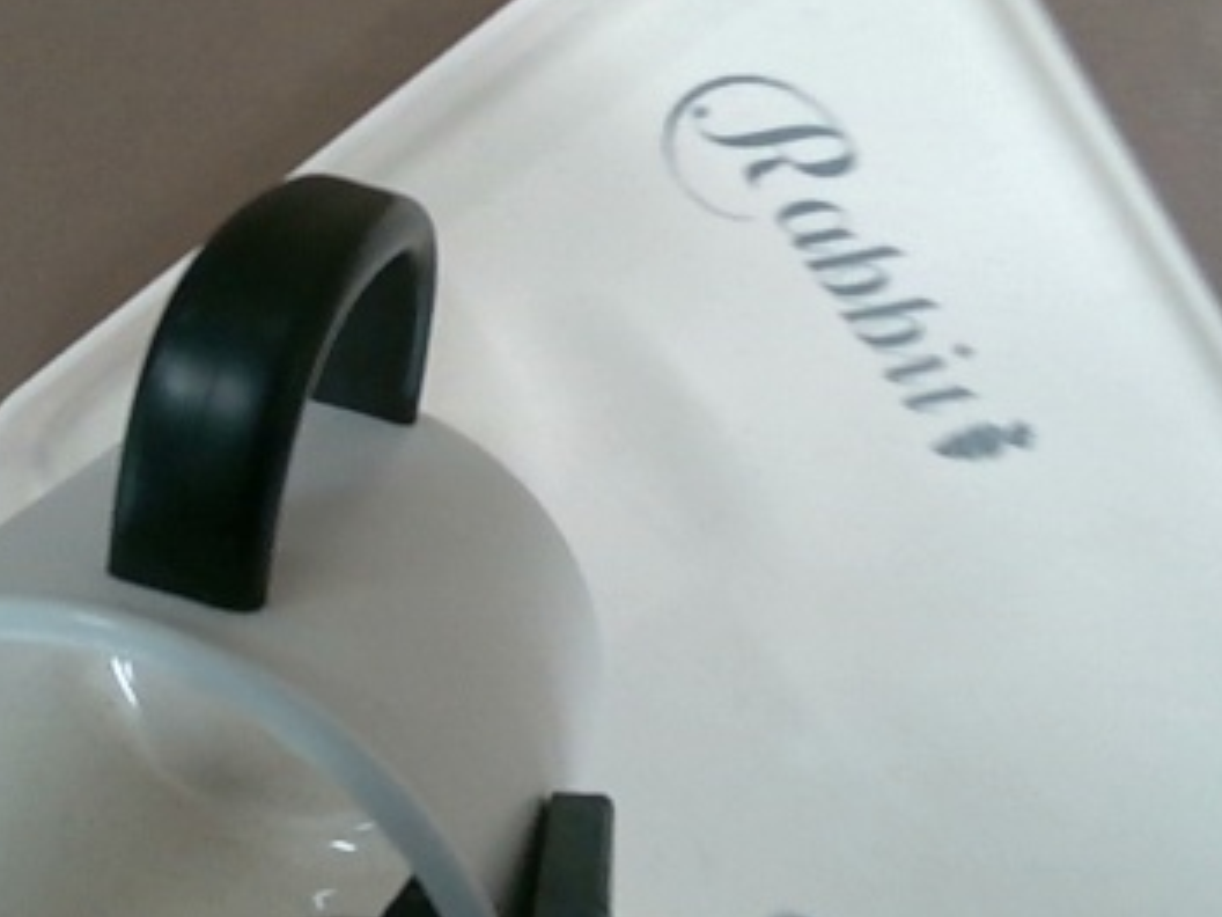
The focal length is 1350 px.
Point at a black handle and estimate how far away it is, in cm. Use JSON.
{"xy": [303, 300], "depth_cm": 13.1}
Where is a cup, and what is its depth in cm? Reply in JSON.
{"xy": [265, 675], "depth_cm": 12.4}
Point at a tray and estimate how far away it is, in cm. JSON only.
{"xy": [1022, 699], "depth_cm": 26.5}
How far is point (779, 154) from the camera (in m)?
0.228
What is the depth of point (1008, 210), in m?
0.227
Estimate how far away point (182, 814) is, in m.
0.208
